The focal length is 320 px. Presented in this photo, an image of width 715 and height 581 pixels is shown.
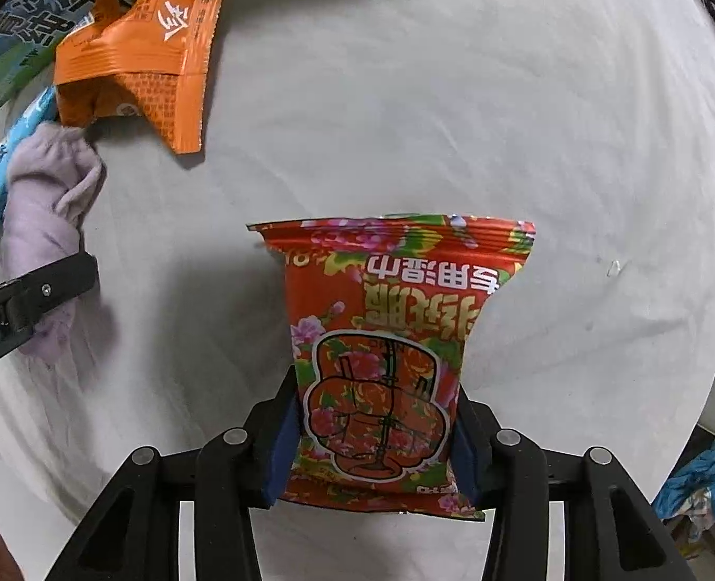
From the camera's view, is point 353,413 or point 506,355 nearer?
point 353,413

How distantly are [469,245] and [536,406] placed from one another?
8.8cm

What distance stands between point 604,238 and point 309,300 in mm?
125

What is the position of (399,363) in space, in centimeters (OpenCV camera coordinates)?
(1.2, 2.1, 9.1)

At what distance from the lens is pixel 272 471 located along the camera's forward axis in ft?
0.238

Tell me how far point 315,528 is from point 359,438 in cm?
9.2

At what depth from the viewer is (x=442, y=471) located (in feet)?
0.305

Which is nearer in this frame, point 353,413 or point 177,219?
point 353,413

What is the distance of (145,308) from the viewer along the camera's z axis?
12.4cm

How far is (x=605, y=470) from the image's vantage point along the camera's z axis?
56 millimetres

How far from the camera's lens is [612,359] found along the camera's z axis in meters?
0.117

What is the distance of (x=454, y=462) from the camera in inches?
3.37

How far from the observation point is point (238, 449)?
7.4 centimetres

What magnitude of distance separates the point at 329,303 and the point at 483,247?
0.046 m

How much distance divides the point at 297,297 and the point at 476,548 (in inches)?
7.31

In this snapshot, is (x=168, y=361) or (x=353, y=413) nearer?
(x=353, y=413)

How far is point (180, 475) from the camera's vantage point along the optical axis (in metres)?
0.068

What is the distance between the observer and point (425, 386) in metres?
0.091

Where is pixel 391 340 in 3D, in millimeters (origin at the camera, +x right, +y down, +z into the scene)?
(10, 14, 91)

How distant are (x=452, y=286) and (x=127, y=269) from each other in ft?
0.445

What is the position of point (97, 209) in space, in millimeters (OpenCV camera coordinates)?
(-130, -40, 119)
